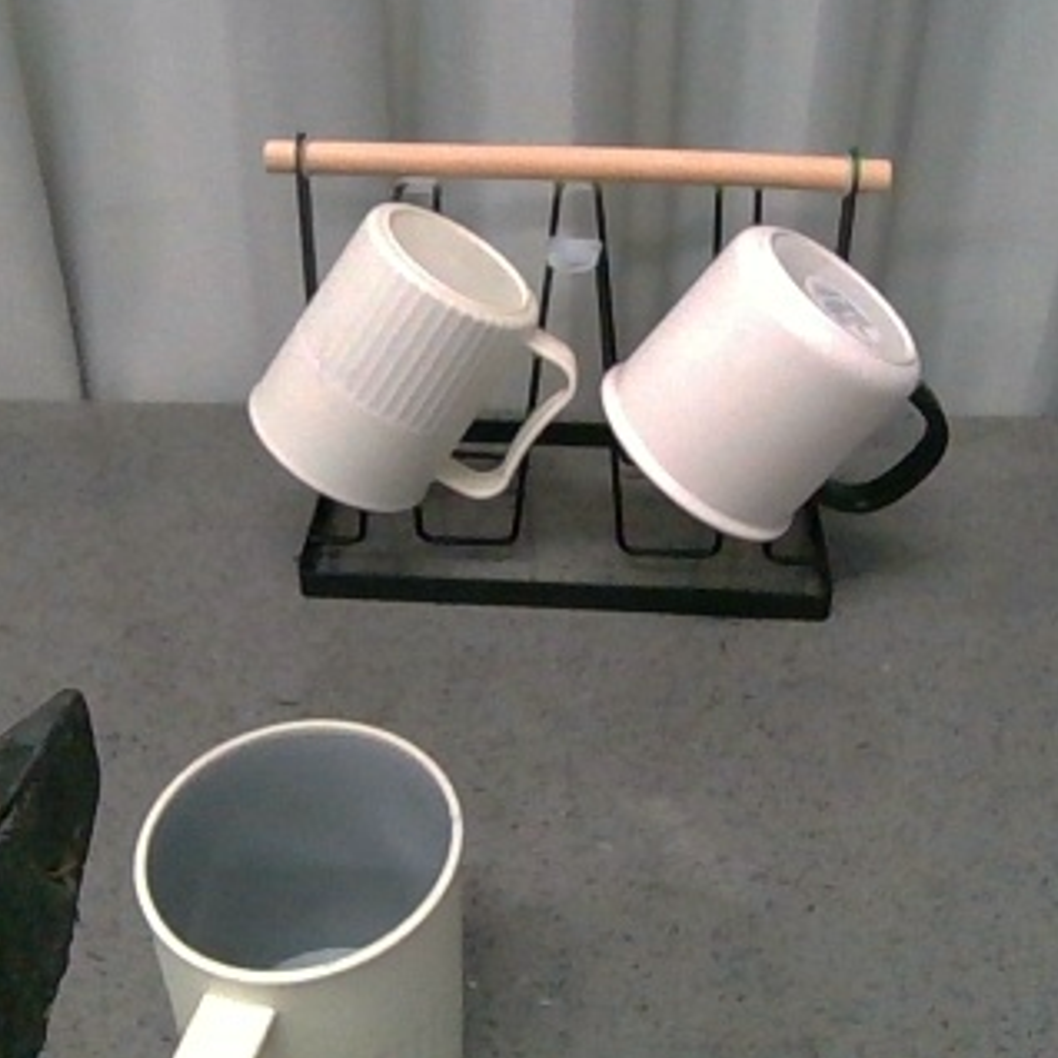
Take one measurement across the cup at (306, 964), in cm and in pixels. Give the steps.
Physical size ~ 7.6 cm
Edge pixels: (161, 964), (460, 964)
Size in pixels = 460 - 161 = 299 px
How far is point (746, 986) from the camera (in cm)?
40.5
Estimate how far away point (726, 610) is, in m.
0.556
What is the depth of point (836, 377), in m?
0.466
